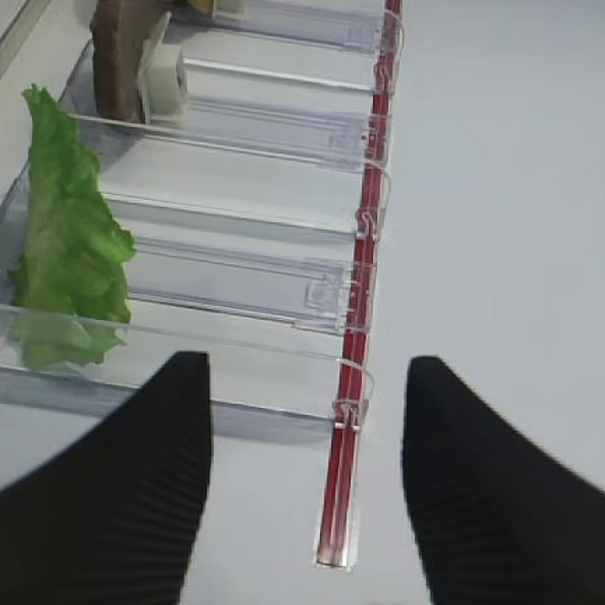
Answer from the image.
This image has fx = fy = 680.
Operator: How far does the red strip at (333,549) sit from the gripper fingertips?
(A) 174 millimetres
(B) 112 millimetres
Robot: (A)
Operator: Which way should the end effector shift to line up with the lettuce leaf at (69,273), left or right?
(A) right
(B) left
Robot: (B)
Operator: How much reach is still needed along the approach axis to get level with the lettuce leaf at (69,273)?
(A) 142 millimetres
(B) 93 millimetres
Robot: (A)
